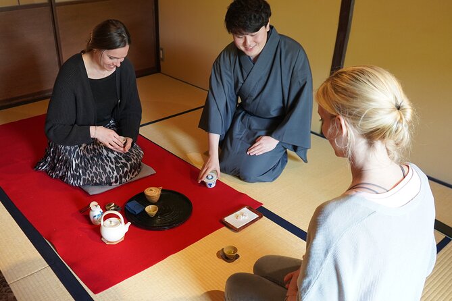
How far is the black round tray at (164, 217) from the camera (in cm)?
236.9
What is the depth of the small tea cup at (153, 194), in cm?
239.3
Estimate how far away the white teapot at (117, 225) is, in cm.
212.5
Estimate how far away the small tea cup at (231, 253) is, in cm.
208.0
